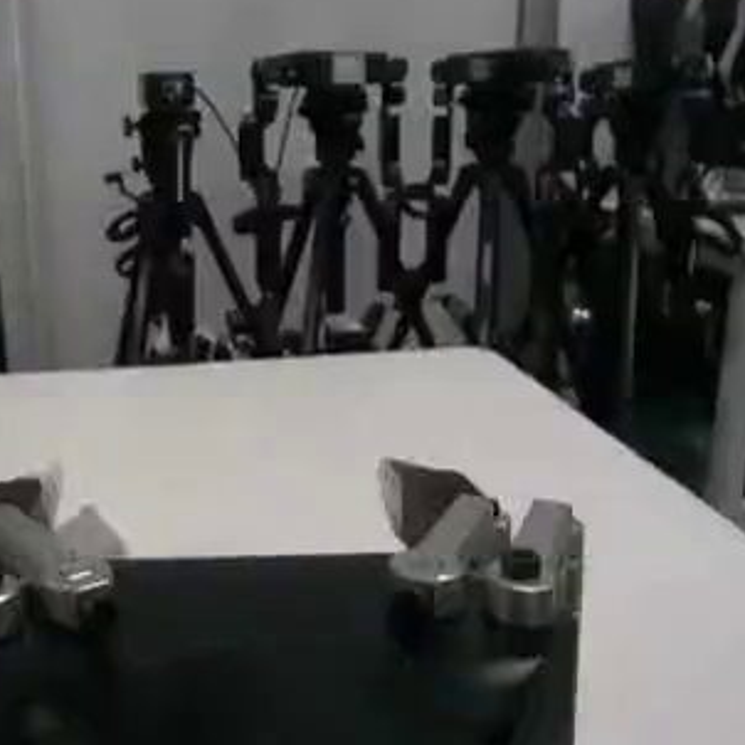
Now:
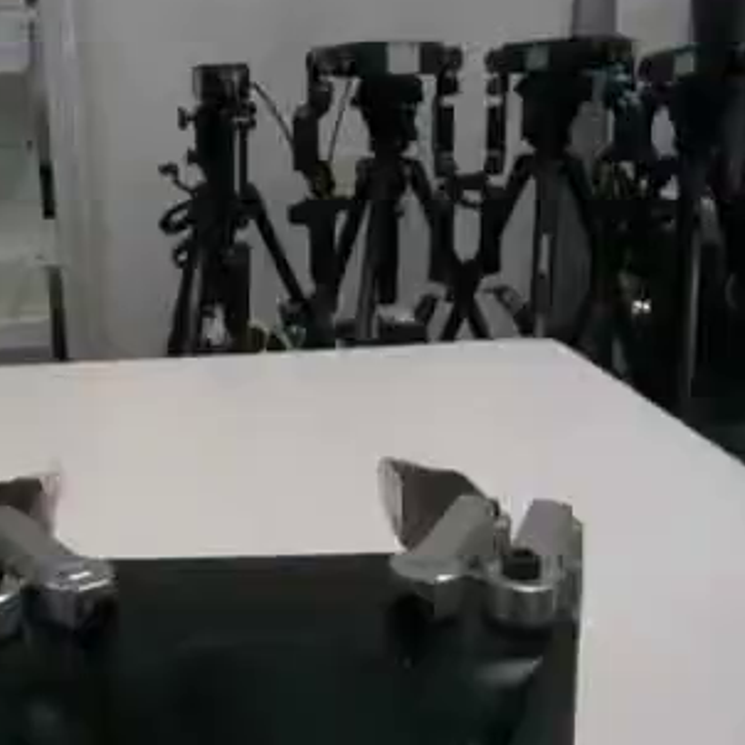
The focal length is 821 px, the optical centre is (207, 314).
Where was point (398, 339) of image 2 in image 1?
[345, 348]
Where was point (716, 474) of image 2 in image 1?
[639, 484]
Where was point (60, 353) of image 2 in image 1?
[0, 364]
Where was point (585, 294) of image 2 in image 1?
[528, 302]
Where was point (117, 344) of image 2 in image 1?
[59, 354]
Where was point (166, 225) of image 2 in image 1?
[112, 234]
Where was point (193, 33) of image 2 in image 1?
[137, 39]
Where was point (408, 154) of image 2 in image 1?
[354, 163]
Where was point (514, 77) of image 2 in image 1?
[459, 88]
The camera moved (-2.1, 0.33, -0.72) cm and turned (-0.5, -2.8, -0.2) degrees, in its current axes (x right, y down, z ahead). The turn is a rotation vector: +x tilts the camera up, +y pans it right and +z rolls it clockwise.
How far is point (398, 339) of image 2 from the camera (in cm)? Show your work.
Same point in image 1: (345, 348)
Lens distortion: small
Corrected for the turn = (345, 348) rotated by (0.5, 2.8, 0.2) degrees = (386, 342)
Parallax in x = 386 - 398 = -12 px
Pixels from centre = 386 - 207 = 179 px
Depth = (focal length · move right - pixels from centre · move ahead) / parallax = (821 · (-2.1) - 179 · (-0.72)) / (-12) = (-1724.1 - (-128.88)) / (-12) = -1595.22 / (-12) = 132.9 cm
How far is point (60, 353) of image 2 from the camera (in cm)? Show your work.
Same point in image 1: (0, 364)
Lens distortion: small
Corrected for the turn = (0, 364) rotated by (0.5, 2.8, 0.2) degrees = (42, 356)
Parallax in x = 42 - 60 = -18 px
Pixels from centre = 42 - 207 = -165 px
Depth = (focal length · move right - pixels from centre · move ahead) / parallax = (821 · (-2.1) - (-165) · (-0.72)) / (-18) = (-1724.1 - 118.8) / (-18) = -1842.9 / (-18) = 102.4 cm
